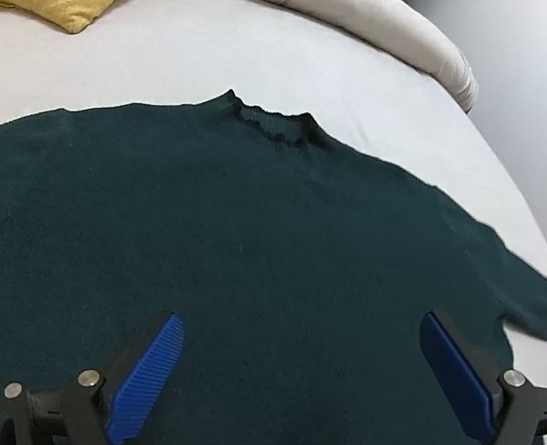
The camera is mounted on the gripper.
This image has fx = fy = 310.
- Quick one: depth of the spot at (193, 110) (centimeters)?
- Roughly 26.0 centimeters from the viewpoint.
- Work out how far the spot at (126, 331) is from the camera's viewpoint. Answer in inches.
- Roughly 5.7 inches.
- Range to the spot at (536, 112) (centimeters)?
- It's 93.9 centimeters away.
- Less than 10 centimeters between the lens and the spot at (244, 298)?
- no
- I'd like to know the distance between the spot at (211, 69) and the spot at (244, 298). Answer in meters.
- About 0.286 meters.
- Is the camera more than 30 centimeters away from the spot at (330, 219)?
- no
